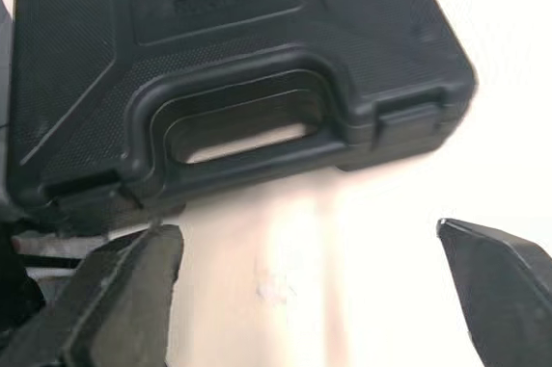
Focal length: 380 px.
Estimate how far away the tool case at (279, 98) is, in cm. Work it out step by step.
Actual size ≈ 21.9 cm
Edge pixels: (11, 98), (469, 98)
Size in pixels = 469 - 11 = 458 px
Depth = focal length · actual size / size in pixels = 380 · 21.9 / 458 = 18.2 cm
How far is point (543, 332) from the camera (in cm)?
6.1
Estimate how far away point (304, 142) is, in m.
0.186
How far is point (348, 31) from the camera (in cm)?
18.4
